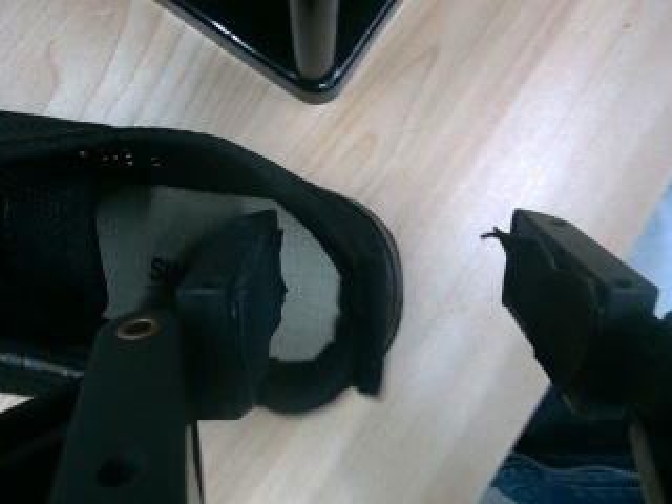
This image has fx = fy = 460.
Q: Say the depth of the point at x=255, y=246. A rough figure will do.
A: About 9cm
Q: Depth-wise, the point at x=238, y=452 or the point at x=538, y=337: which comes first?
A: The point at x=538, y=337
Q: How far into the scene is the point at x=334, y=61, counting from the camera? A rough figure will do.
A: About 19cm
Q: How far back from the lens is the point at x=339, y=473? A rough figure will do.
A: About 19cm
Q: Please tell me the depth of the point at x=301, y=355 as seen from the camera. A rough figure will do.
A: About 19cm
Q: I'd like the distance from the camera to the point at x=393, y=439. A rough figure will do.
A: About 19cm
Q: Q: distance between the point at x=339, y=473 and the point at x=393, y=439? A rough figure will do.
A: About 3cm
